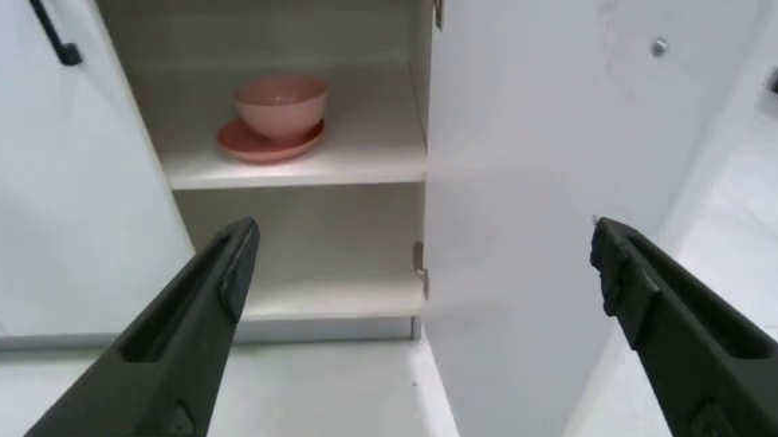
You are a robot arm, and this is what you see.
The breadth of the bowl at pixel (279,119) is about 121 millimetres.
The black handle at pixel (67,48) sits 460 millimetres from the camera.
